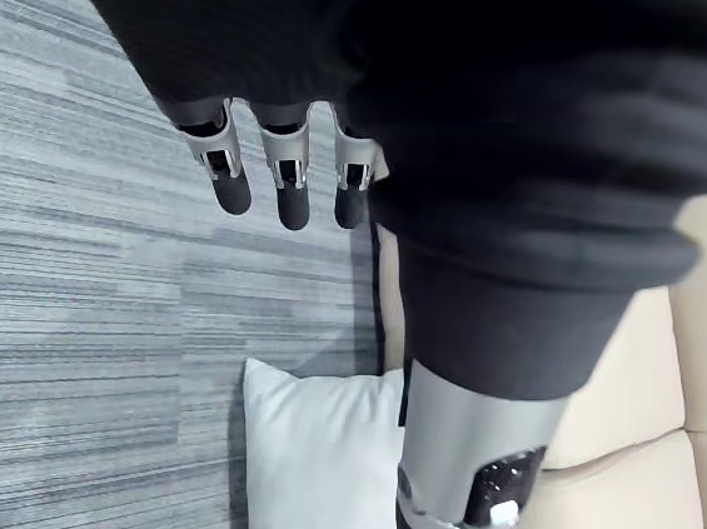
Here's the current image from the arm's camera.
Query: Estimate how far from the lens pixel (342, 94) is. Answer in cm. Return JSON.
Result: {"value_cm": 7.2}
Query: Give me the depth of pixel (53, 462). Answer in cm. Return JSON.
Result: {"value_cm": 44.7}
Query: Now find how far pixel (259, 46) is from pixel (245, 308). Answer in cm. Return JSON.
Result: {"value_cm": 56.8}
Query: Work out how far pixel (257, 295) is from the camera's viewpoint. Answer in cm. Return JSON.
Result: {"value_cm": 62.2}
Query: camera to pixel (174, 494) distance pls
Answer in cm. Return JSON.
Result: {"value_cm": 50.2}
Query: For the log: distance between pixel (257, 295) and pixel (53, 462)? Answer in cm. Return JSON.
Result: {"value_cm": 31.7}
